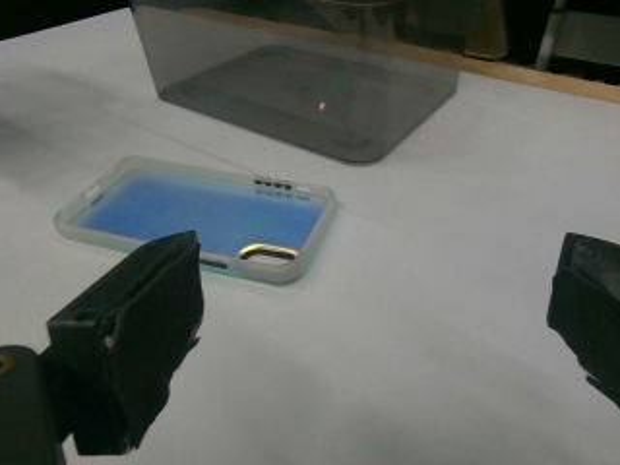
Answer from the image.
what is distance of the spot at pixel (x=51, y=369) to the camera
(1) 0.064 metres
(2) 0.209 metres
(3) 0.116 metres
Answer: (1)
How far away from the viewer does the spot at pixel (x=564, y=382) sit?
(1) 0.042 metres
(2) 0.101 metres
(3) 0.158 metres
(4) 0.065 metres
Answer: (3)
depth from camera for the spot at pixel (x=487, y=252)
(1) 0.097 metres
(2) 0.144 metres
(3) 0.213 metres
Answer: (3)
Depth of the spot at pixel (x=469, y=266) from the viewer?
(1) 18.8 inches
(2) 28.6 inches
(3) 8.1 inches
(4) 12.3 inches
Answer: (3)
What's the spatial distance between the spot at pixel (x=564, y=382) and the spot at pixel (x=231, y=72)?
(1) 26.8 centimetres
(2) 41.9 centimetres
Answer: (1)
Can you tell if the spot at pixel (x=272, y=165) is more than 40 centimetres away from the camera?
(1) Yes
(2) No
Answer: (2)
